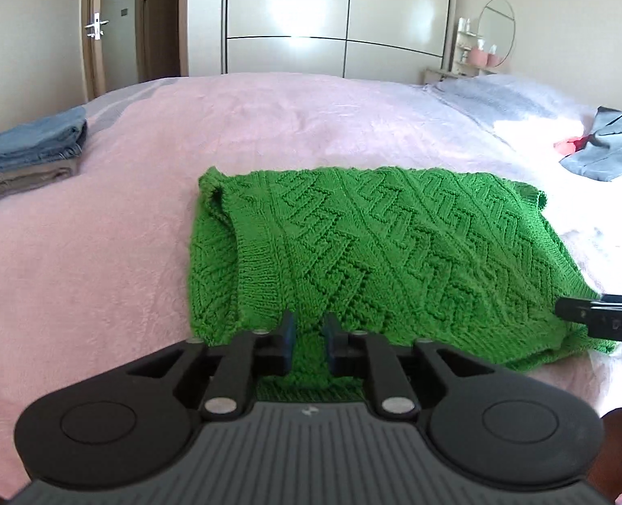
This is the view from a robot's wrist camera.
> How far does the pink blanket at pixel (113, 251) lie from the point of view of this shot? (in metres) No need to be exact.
Around 0.22 metres
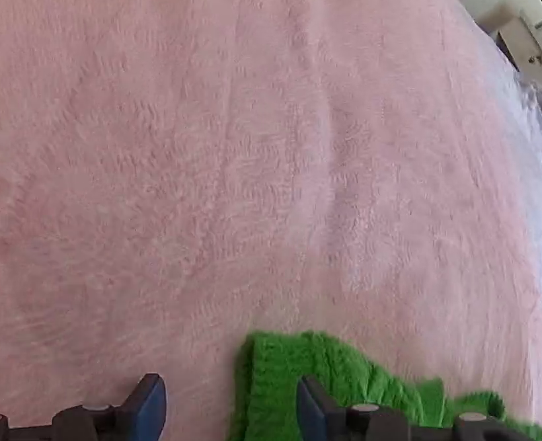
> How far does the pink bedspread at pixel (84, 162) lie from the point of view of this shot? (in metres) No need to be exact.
Around 0.16 metres
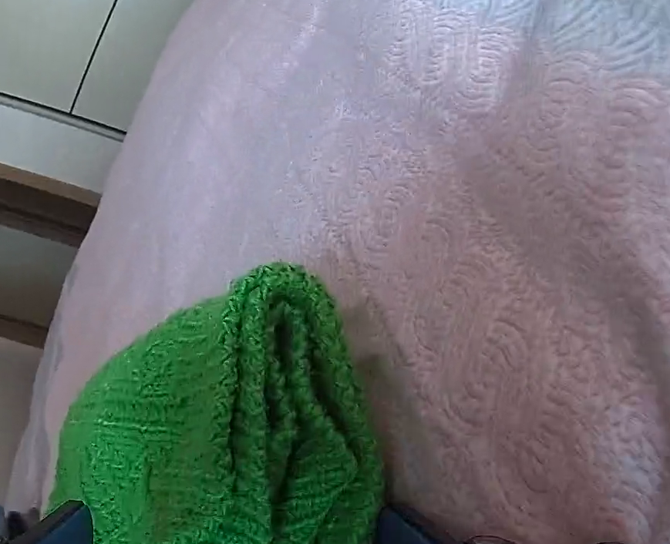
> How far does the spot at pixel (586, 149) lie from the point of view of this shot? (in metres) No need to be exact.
Around 0.11 metres
